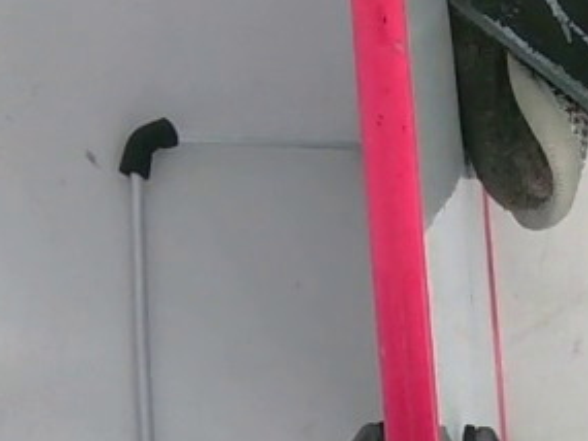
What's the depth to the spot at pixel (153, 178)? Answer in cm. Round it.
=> 33 centimetres
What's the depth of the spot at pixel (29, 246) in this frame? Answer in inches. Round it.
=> 13 inches
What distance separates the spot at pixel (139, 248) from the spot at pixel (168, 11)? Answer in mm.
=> 86 millimetres
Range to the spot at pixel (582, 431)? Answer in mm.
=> 367 millimetres
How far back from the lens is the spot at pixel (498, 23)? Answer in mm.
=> 196 millimetres
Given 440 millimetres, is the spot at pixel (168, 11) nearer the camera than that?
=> yes
